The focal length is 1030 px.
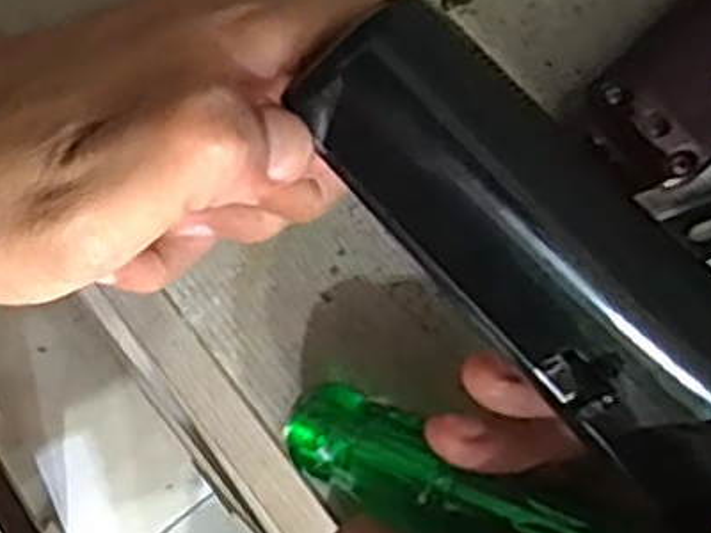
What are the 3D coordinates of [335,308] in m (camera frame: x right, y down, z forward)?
(-0.007, 0.011, 0.303)

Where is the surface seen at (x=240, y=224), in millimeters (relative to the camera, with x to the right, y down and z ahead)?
(-29, -10, 262)

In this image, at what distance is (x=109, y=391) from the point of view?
115.9cm

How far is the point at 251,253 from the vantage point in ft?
0.97

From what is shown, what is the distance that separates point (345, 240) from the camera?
30.5cm

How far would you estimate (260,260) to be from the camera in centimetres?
29.8

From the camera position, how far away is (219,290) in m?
0.29

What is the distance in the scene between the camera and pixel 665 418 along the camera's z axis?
0.21 meters

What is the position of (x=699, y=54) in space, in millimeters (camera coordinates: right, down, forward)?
(83, -55, 292)

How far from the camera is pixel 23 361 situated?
1.13 m

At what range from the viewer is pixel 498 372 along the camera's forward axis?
0.795 ft

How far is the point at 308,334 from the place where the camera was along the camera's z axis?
300 mm
